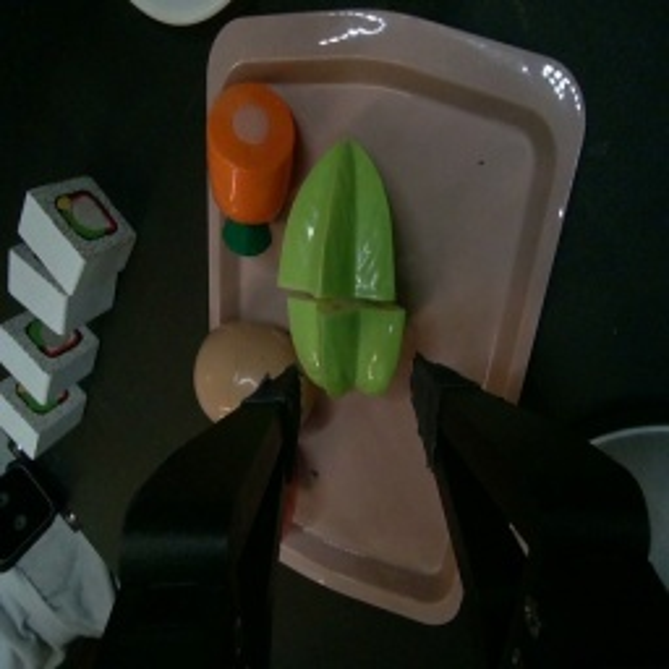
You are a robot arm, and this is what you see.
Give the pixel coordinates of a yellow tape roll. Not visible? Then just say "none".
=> none
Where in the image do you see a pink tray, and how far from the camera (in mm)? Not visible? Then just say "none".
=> (510, 236), 161 mm
